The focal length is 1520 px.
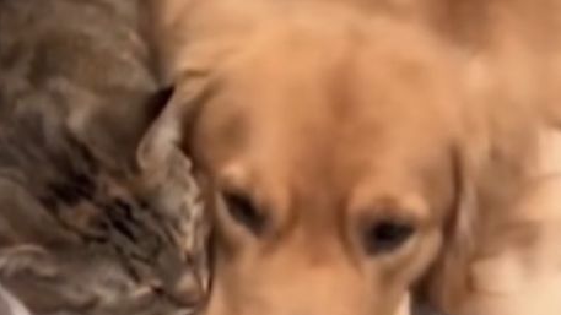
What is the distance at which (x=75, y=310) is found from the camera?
940 mm

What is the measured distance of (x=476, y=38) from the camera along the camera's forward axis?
3.26 feet

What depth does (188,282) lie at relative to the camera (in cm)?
94

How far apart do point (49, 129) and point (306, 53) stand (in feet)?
0.56

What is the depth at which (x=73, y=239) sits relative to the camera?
96cm

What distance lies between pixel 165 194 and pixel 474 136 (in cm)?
20

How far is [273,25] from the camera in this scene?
0.99m

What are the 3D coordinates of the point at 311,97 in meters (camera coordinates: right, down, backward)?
(0.02, -0.04, -0.95)

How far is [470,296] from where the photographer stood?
97cm

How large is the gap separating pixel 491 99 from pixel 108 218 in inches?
10.2

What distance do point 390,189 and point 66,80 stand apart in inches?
8.7

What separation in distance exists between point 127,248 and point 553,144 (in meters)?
0.28

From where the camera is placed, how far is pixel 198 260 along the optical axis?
0.94 m

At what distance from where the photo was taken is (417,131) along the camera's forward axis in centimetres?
95

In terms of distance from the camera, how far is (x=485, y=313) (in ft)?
3.17

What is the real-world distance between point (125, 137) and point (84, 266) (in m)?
0.09

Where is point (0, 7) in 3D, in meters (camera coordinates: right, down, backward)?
(-0.18, -0.10, -1.00)

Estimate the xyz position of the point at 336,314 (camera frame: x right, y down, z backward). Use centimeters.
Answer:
(3, 9, -91)
